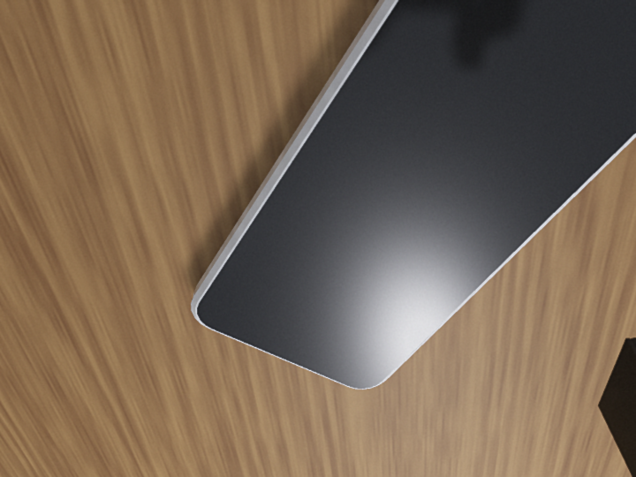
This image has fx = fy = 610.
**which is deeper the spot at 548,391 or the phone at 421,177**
spot at 548,391

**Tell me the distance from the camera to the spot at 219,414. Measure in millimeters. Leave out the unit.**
222

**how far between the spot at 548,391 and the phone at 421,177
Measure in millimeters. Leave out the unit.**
105

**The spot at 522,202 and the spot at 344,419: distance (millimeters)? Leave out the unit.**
109

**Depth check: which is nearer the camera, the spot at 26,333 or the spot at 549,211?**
spot at 549,211

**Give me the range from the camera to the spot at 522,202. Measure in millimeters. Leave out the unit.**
154

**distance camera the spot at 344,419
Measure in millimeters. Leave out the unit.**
221

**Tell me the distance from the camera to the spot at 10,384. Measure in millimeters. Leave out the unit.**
214

